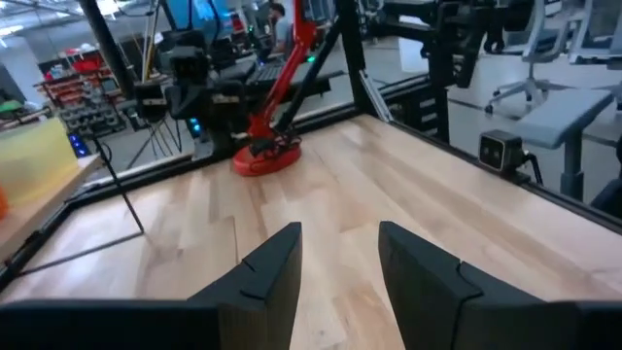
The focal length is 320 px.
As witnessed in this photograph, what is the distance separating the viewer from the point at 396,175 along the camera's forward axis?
0.50 m

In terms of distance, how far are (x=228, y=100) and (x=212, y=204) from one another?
0.619ft

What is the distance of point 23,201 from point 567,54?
127.37 inches

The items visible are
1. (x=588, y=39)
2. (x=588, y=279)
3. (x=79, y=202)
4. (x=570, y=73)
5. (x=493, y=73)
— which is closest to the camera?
(x=588, y=279)

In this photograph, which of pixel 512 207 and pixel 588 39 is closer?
pixel 512 207

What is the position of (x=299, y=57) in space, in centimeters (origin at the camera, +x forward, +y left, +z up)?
(65.2, 2.9, 24.9)

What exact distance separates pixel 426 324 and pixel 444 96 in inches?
35.30

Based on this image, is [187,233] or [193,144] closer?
[187,233]

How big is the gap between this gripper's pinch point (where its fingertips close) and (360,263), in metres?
0.25

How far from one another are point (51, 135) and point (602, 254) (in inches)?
24.55

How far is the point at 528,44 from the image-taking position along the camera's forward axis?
91.52 inches

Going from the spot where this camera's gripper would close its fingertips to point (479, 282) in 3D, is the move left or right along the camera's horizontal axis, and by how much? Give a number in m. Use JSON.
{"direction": "right", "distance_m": 0.024}

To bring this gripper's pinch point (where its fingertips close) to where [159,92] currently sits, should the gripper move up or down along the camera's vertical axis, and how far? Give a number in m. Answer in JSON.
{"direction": "up", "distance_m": 0.169}

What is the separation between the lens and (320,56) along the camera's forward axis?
73.9 cm

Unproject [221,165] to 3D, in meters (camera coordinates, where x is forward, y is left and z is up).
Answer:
(0.729, 0.215, 0.028)

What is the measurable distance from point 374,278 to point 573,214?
8.99 inches

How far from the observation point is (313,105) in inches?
38.18

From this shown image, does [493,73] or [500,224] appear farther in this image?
[493,73]

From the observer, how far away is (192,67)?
0.55 m

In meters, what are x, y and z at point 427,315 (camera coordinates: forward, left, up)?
(0.072, -0.026, -0.032)

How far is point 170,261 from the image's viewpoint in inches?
17.26

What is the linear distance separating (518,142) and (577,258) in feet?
0.54

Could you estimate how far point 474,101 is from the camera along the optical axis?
3.21 m

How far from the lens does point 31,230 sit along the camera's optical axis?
0.30 meters

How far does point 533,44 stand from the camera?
2.32m

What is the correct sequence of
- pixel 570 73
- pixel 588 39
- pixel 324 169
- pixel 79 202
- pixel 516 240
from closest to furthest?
pixel 516 240
pixel 324 169
pixel 79 202
pixel 588 39
pixel 570 73

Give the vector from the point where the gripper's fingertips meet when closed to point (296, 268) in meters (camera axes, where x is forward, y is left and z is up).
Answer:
(-0.020, 0.015, -0.007)
